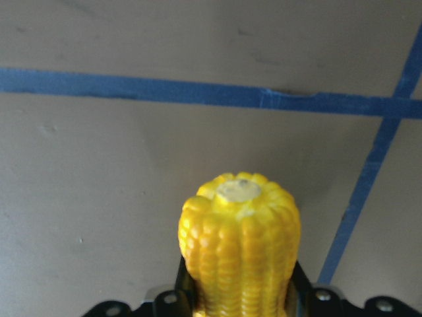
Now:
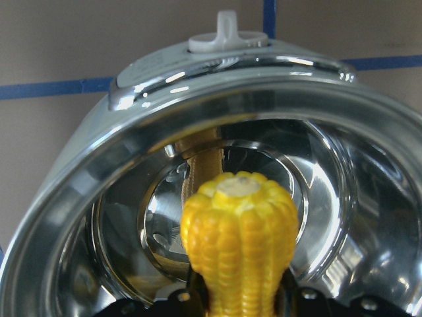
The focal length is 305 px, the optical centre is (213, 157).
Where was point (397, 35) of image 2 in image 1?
out of view
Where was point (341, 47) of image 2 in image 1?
out of view
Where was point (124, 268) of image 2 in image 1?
out of view
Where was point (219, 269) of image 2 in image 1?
moved
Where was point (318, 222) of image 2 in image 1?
out of view
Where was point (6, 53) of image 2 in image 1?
out of view
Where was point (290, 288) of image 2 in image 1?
on the gripper
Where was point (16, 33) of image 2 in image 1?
out of view
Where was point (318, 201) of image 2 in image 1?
out of view
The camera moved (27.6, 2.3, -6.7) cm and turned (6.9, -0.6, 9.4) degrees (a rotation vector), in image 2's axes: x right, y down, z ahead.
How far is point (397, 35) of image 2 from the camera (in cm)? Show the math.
Same point in image 1: out of view, so can't triangulate
Estimated depth ≈ 25.0 cm
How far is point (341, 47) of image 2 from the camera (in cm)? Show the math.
Same point in image 1: out of view, so can't triangulate
Estimated depth ≈ 24.6 cm
